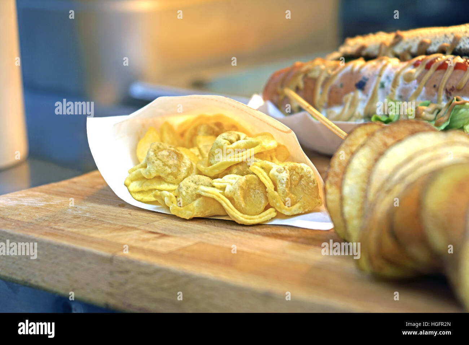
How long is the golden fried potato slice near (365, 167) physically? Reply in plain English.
I make the golden fried potato slice near (365, 167) about 5.9 cm.
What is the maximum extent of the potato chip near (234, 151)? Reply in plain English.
Probably 4.4 cm.
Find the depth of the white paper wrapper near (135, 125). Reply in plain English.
It's 46.3 cm away.
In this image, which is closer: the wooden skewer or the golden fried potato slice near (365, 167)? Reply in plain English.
The closer one is the golden fried potato slice.
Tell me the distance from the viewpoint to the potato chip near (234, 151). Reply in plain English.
Its depth is about 41.2 cm.
